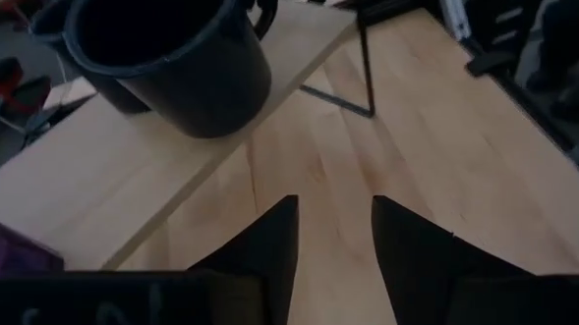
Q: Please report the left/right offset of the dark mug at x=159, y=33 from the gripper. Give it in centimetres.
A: 11.7 left
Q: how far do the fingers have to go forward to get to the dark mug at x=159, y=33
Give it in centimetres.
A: 14.0
